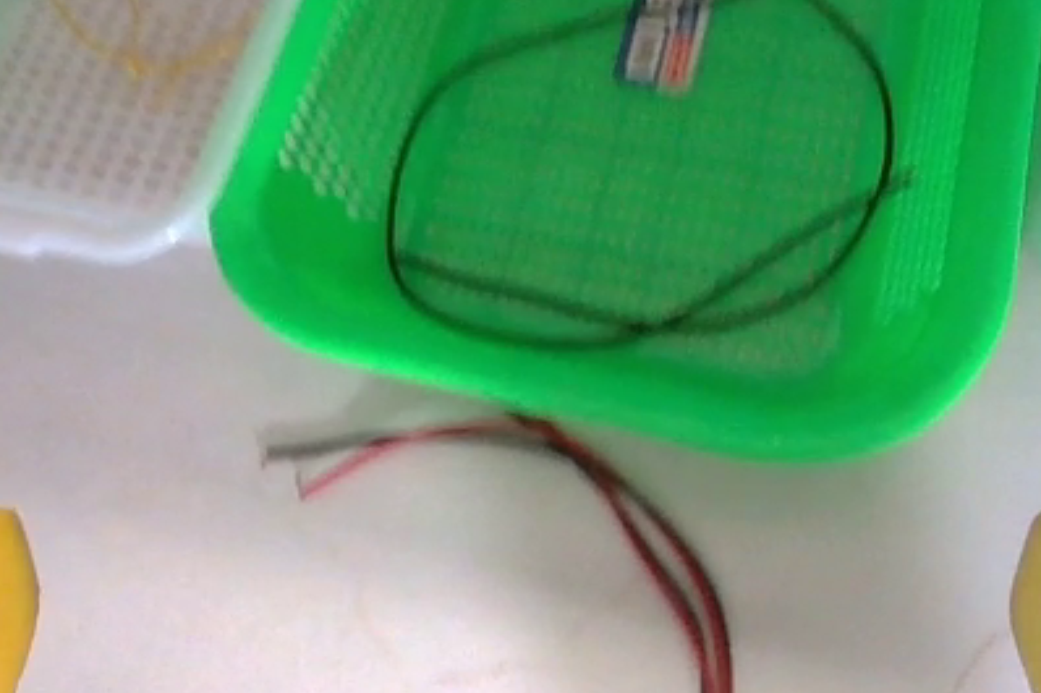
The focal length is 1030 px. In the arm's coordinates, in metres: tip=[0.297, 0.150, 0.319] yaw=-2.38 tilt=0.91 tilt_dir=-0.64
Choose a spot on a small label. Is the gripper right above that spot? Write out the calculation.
Small label: at (670, 37)
Spot straight below the gripper: (692, 635)
Offset right in the image ~ 0.006 m, after correcting for the viewing angle (in raw pixels, the point is left of the landing spot)
Offset up in the image ~ 0.243 m
Image right, in the arm's axes = (cos(yaw), sin(yaw)) = (cos(-2.38), sin(-2.38)) = (-0.724, -0.690)
Image up, in the arm's axes = (-sin(yaw), cos(yaw)) = (0.690, -0.724)
Move = offset right * image right + offset up * image up = 0.006 * (-0.724, -0.690) + 0.243 * (0.690, -0.724) = (0.163, -0.180) m
Target = tip + move = (0.297, 0.150) + (0.163, -0.180) = (0.460, -0.030) m
Distance to move = sqrt(0.163**2 + (-0.180)**2) = 0.243 m
Lined up (within 0.02 m)? 0.243 >= 0.02, so no
